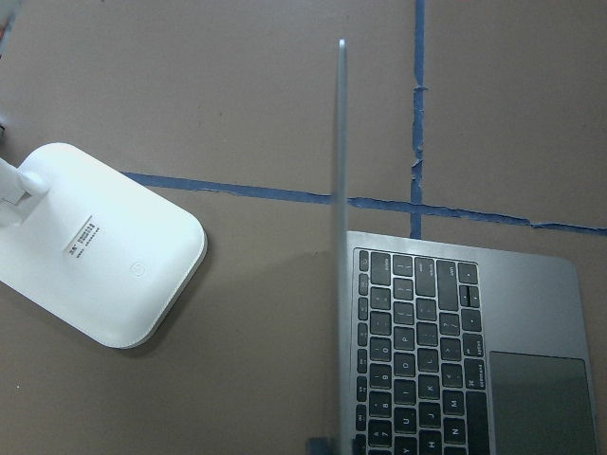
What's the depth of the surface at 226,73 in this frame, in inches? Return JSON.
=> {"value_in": 16.7}
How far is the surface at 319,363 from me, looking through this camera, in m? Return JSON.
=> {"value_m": 0.348}
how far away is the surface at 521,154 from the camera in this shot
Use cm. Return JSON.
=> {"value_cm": 41.3}
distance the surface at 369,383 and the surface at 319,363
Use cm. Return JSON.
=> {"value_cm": 4.1}
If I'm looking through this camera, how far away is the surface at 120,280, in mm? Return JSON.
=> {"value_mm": 342}
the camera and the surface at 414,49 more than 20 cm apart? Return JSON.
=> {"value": true}
